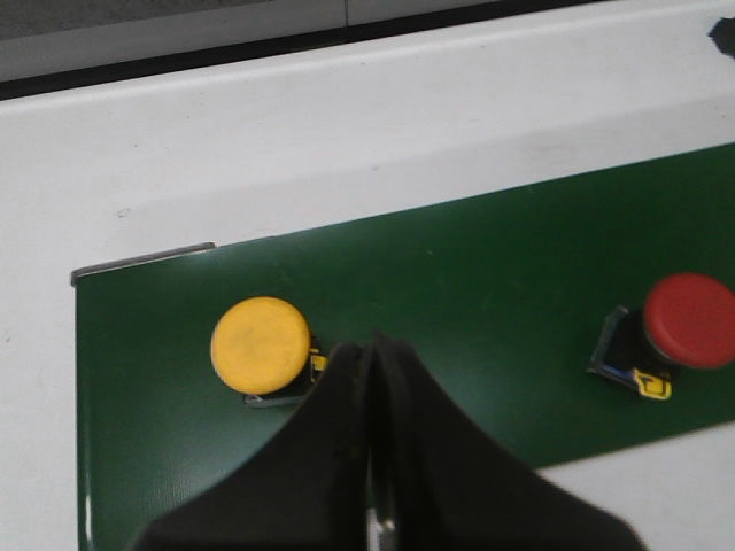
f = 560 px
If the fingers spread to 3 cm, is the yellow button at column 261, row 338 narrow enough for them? No.
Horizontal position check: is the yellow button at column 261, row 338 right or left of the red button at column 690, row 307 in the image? left
